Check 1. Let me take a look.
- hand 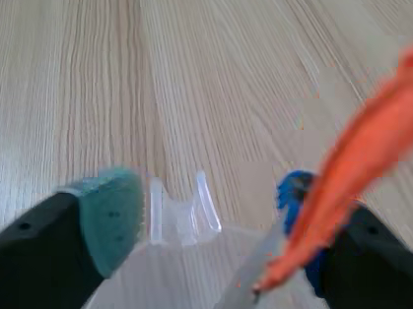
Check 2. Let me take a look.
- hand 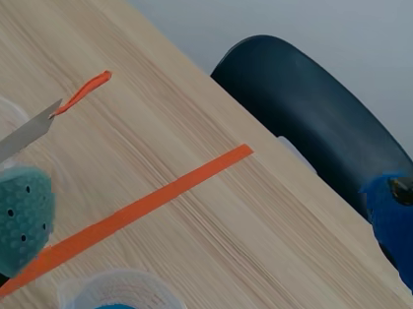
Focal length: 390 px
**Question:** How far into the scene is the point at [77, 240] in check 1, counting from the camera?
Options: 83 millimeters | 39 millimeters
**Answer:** 83 millimeters

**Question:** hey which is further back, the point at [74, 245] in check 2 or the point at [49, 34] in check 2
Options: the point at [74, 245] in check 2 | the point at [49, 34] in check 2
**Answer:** the point at [49, 34] in check 2

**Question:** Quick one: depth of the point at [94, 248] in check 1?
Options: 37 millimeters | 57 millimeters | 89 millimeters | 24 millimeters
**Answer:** 89 millimeters

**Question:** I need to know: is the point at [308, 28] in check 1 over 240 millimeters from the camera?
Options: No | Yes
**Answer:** Yes

